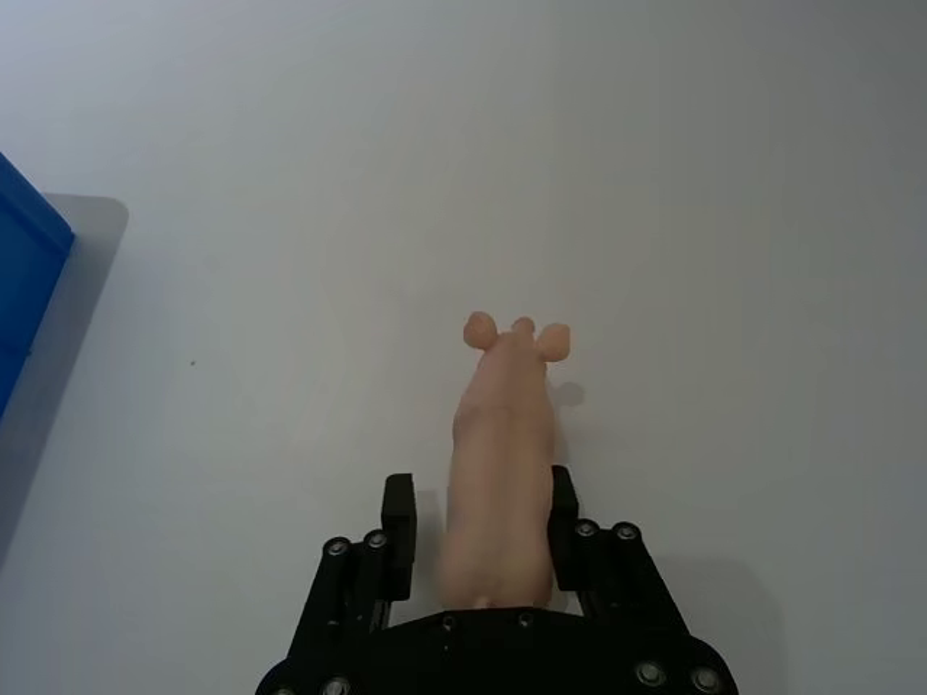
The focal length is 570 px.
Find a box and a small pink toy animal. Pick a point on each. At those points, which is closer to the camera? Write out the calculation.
Box: pixel (23, 275), depth: about 21.3 cm
Small pink toy animal: pixel (498, 449), depth: about 15.5 cm
Compare the depths: 15.5 < 21.3
Closer to the camera: small pink toy animal
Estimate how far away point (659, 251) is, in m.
0.232
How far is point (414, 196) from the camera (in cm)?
25.2
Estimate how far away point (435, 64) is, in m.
0.296
